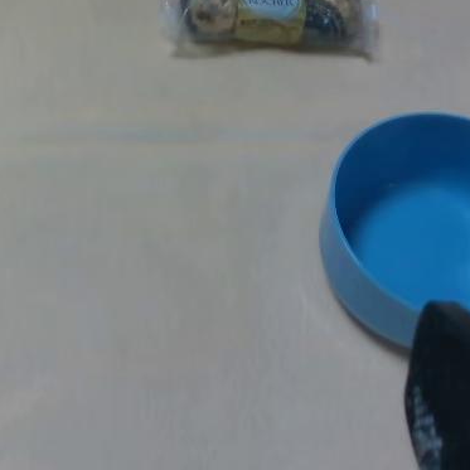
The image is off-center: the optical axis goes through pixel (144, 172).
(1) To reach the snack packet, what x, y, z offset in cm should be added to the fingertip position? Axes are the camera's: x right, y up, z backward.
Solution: (8.8, 12.1, -30.8)
